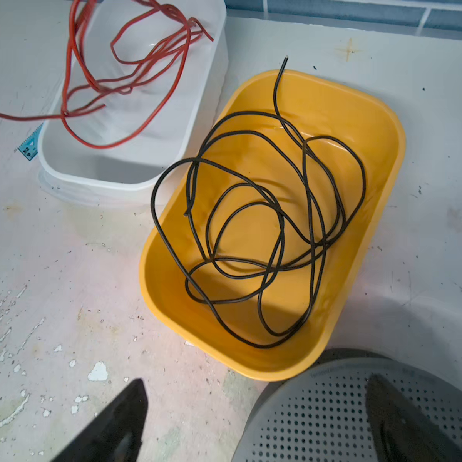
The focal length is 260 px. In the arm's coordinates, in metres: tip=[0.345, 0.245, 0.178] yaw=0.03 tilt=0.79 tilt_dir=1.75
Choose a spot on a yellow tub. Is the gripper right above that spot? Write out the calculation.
Yellow tub: pixel (325, 108)
Spot straight below the gripper: (272, 360)
Error right in the image ~ 0.060 m
Error up in the image ~ 0.220 m
Image right, in the arm's axes = (cos(yaw), sin(yaw)) = (cos(0.03), sin(0.03)) = (1.000, 0.030)
Image up, in the arm's axes = (-sin(yaw), cos(yaw)) = (-0.030, 1.000)
Move = error right * image right + error up * image up = 0.060 * (1.000, 0.030) + 0.220 * (-0.030, 1.000) = (0.053, 0.222) m
New position = tip + move = (0.345, 0.245) + (0.053, 0.222) = (0.398, 0.467) m
Length of the move = sqrt(0.053**2 + 0.222**2) = 0.228 m
Lined up (within 0.02 m)? 0.228 >= 0.02, so no
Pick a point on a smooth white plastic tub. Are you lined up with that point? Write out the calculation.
Smooth white plastic tub: pixel (97, 166)
Spot straight below the gripper: (272, 360)
Error right in the image ~ -0.221 m
Error up in the image ~ 0.208 m
Image right, in the arm's axes = (cos(yaw), sin(yaw)) = (cos(0.03), sin(0.03)) = (1.000, 0.030)
Image up, in the arm's axes = (-sin(yaw), cos(yaw)) = (-0.030, 1.000)
Move = error right * image right + error up * image up = -0.221 * (1.000, 0.030) + 0.208 * (-0.030, 1.000) = (-0.227, 0.201) m
New position = tip + move = (0.345, 0.245) + (-0.227, 0.201) = (0.118, 0.446) m
Length of the move = sqrt((-0.227)**2 + 0.201**2) = 0.303 m
Lined up (within 0.02 m)? 0.303 >= 0.02, so no
